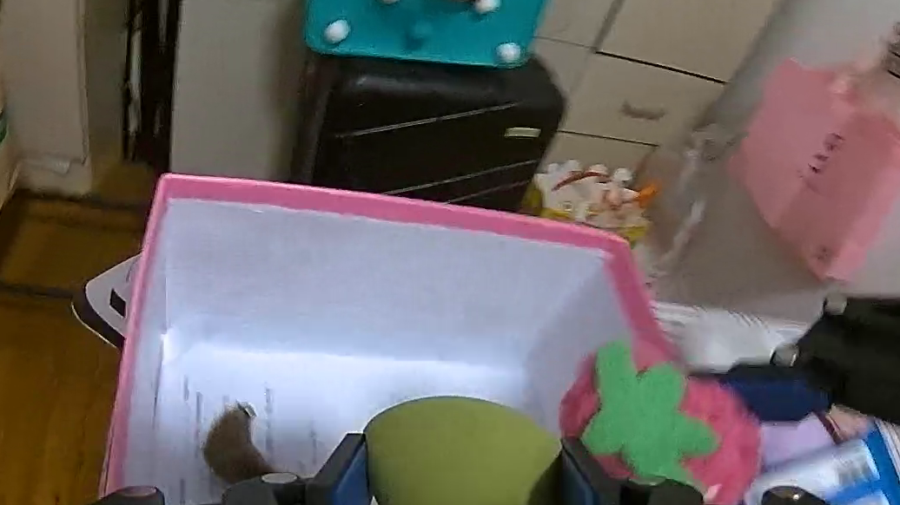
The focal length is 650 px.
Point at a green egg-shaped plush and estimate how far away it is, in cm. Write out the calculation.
Position in the image: (461, 470)
Endpoints: (372, 485), (553, 491)
Span in the image = √((553 − 372)² + (491 − 485)²) = 181 px
Real span ≈ 3.9 cm
Distance = focal length × real span ÷ span in the image = 650 × 3.9 ÷ 181 = 14.0 cm
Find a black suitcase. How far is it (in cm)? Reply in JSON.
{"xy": [447, 134], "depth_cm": 83.8}
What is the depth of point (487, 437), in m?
0.133
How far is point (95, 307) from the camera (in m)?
0.377
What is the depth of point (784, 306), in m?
1.068
